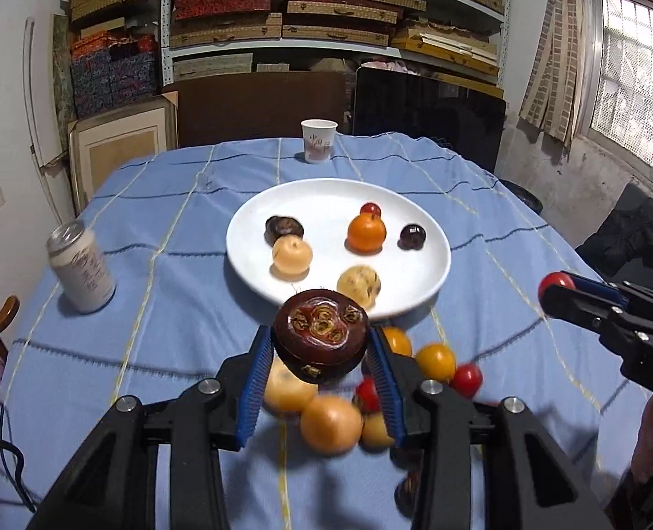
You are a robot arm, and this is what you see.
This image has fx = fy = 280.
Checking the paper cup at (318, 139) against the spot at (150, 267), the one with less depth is the spot at (150, 267).
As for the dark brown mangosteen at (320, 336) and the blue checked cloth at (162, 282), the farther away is the blue checked cloth.
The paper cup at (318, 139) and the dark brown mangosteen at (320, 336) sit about 49.3 cm from each other.
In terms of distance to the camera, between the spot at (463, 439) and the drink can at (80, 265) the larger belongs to the drink can at (80, 265).
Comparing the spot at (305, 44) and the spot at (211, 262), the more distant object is the spot at (305, 44).
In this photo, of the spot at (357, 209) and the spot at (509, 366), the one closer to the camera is the spot at (509, 366).
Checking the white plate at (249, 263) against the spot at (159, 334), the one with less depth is the spot at (159, 334).
